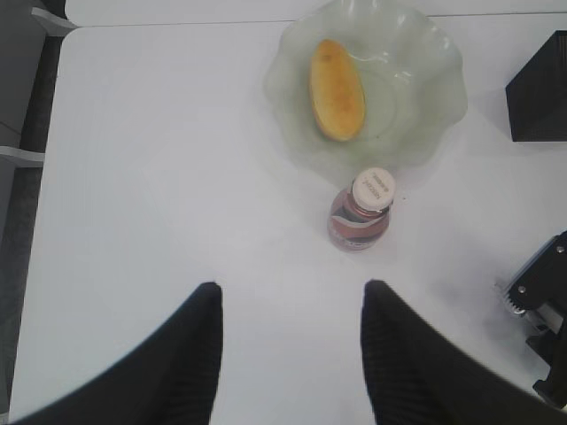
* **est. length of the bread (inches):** 4.5
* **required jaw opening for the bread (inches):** 2.1
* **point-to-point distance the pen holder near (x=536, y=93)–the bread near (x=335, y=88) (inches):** 8.2
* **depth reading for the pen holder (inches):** 18.0
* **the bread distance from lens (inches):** 18.3
